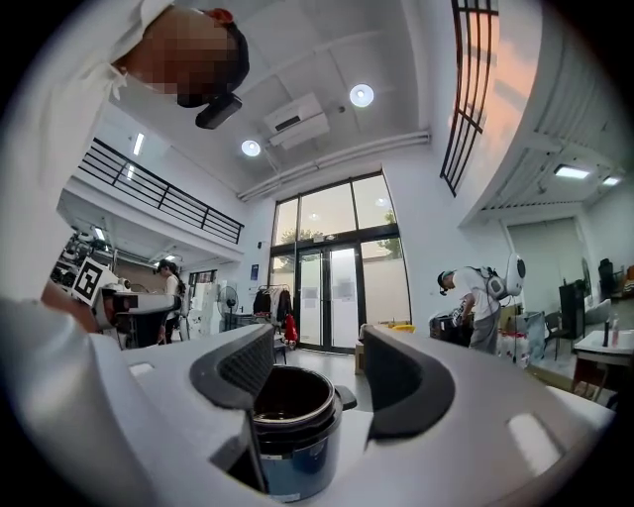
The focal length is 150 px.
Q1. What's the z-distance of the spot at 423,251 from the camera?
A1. 102.3 inches

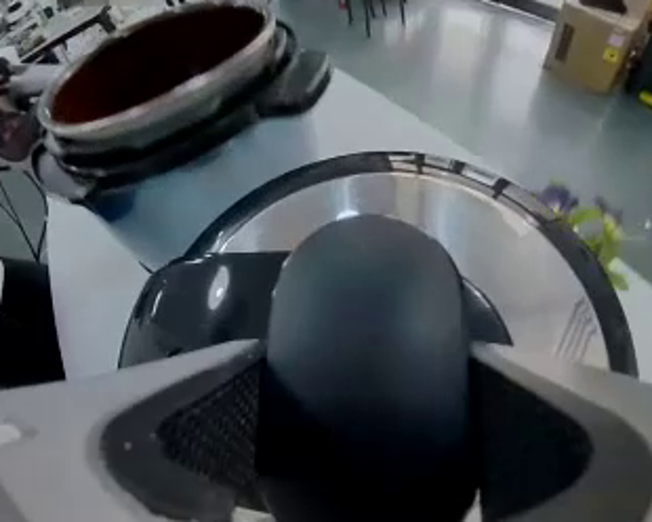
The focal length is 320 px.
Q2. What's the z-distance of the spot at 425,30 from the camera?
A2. 80.7 inches

